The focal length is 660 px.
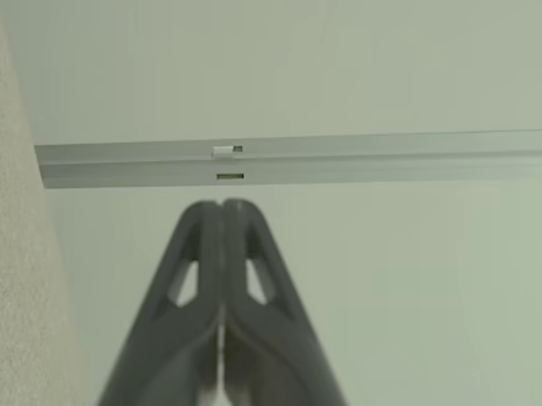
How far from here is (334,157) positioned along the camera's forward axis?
2.530 ft

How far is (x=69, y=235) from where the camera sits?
0.854m

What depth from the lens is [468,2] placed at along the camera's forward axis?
2.179ft

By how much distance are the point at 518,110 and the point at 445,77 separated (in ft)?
0.299

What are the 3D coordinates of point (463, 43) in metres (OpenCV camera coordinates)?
(0.197, -0.165, 0.690)

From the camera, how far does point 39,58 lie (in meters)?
0.708

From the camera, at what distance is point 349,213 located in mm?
816

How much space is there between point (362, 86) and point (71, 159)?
0.357 m

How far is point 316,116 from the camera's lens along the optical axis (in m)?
0.747

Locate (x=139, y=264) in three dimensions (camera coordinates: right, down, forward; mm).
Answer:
(-178, 82, 882)

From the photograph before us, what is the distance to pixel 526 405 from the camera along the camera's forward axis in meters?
0.993

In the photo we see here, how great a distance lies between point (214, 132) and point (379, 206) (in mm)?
219

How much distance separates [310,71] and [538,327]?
1.565 ft

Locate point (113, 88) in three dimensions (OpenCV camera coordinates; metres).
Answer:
(-0.178, -0.133, 0.732)

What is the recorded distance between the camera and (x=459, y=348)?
36.78 inches

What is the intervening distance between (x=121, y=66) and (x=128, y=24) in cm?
5.0

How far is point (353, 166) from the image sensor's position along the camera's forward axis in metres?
0.774

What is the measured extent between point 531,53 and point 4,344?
0.585 metres
